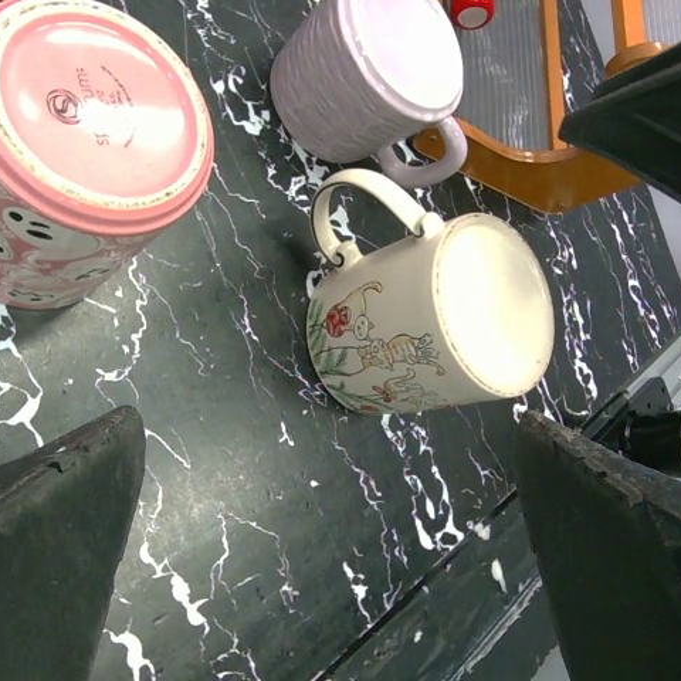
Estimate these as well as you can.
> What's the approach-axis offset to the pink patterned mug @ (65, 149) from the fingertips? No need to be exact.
Around 4 inches to go.
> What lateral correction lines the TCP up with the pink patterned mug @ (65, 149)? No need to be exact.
Roughly 3 inches to the left for the pink patterned mug @ (65, 149).
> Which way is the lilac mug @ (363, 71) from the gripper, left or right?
Looks like right.
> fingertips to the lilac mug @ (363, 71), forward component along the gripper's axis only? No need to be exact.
The lilac mug @ (363, 71): 10 inches.
